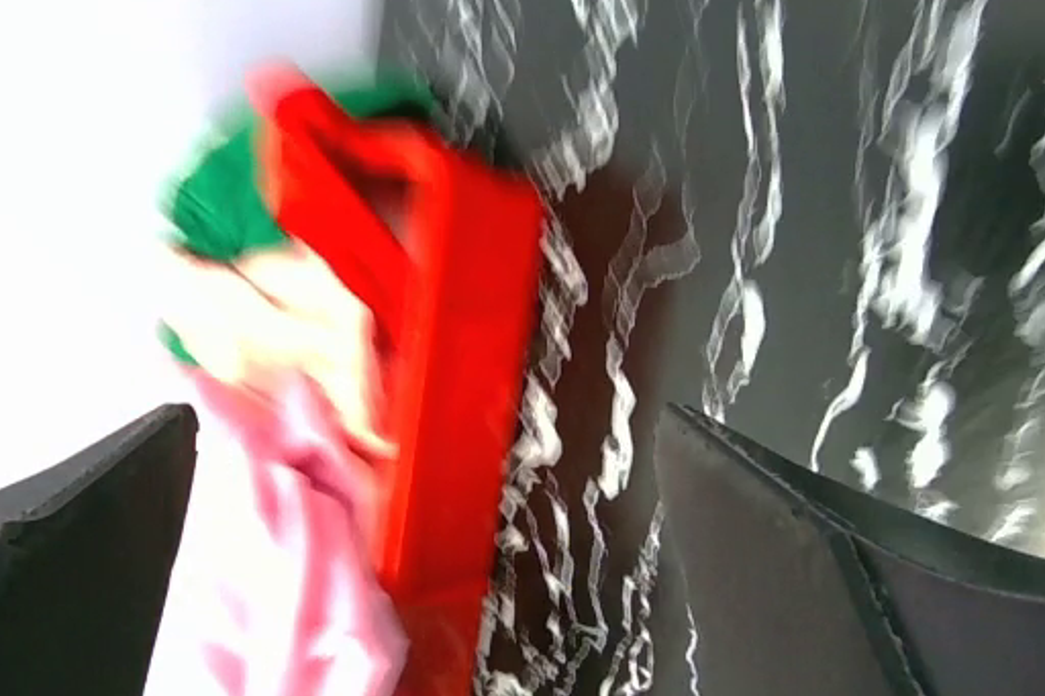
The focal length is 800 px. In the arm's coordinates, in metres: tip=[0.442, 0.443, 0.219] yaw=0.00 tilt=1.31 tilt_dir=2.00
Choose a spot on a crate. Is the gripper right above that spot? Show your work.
Crate: at (456, 352)
Going straight down, the gripper lands at: (943, 445)
Offset right in the picture ≈ -0.182 m
Offset up in the picture ≈ 0.050 m
Picture right, in the arm's axes = (cos(yaw), sin(yaw)) = (cos(0.00), sin(0.00)) = (1.000, 0.000)
Picture up, in the arm's axes = (-sin(yaw), cos(yaw)) = (0.000, 1.000)
Move = offset right * picture right + offset up * picture up = -0.182 * (1.000, 0.000) + 0.050 * (0.000, 1.000) = (-0.182, 0.050) m
New position = tip + move = (0.442, 0.443) + (-0.182, 0.050) = (0.260, 0.493) m
Length of the move = sqrt((-0.182)^2 + 0.050^2) = 0.189 m
Lined up (within 0.02 m)? 0.189 >= 0.02, so no
